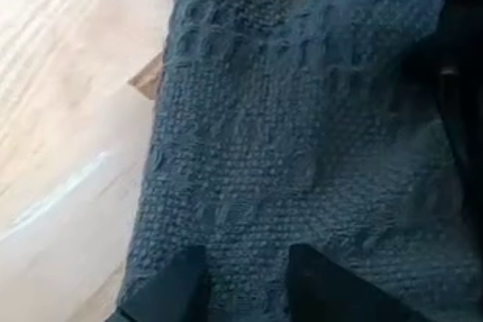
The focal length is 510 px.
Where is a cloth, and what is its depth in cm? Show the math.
Pixel: (299, 157)
Endpoints: (137, 214), (454, 173)
Size in the image = √((454 - 137)² + (214 - 173)²) = 320 px
True size ≈ 7.1 cm
Depth = focal length · true size / size in the image = 510 · 7.1 / 320 = 11.3 cm
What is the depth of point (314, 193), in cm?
11.1
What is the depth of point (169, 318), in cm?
7.1
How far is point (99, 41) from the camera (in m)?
0.130
